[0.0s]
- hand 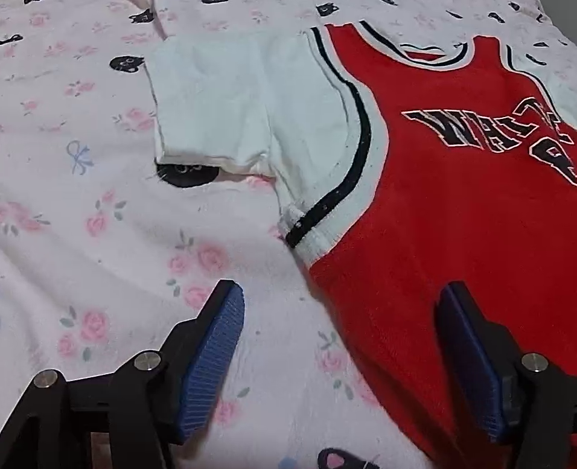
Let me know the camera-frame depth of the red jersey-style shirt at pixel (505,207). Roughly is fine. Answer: 16 cm
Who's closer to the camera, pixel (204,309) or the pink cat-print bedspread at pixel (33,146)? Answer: pixel (204,309)
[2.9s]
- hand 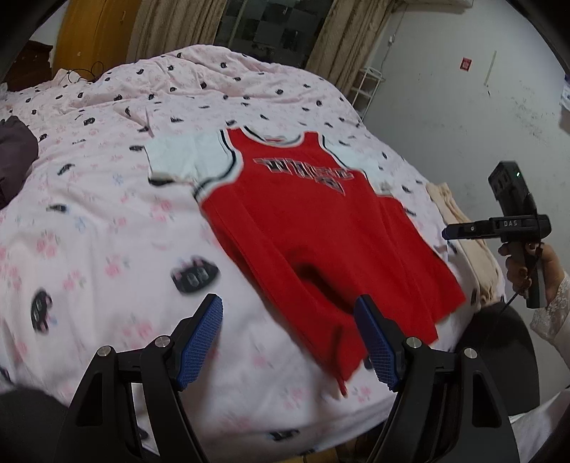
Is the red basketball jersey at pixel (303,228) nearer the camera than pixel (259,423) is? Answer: nope
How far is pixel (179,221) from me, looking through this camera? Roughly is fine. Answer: 17 cm
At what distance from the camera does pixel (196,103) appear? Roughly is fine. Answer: 50 cm
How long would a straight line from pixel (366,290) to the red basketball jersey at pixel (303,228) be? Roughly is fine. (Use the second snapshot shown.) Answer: 8 cm
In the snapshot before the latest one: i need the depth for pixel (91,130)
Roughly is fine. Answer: 17 cm
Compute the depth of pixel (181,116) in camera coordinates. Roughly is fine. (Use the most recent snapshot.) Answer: 40 cm
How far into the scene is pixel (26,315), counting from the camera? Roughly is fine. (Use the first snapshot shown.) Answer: 10 cm
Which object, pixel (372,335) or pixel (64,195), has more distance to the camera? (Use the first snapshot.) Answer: pixel (64,195)
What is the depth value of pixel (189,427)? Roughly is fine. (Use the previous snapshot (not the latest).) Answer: 7 cm
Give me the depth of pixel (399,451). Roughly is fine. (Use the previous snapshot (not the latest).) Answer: 9 cm
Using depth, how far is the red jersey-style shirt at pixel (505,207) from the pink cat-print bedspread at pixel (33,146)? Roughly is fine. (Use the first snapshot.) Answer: 24 cm
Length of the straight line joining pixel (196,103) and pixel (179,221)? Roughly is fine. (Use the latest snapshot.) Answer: 53 cm
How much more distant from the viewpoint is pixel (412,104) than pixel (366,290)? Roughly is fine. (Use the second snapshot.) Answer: 117 cm
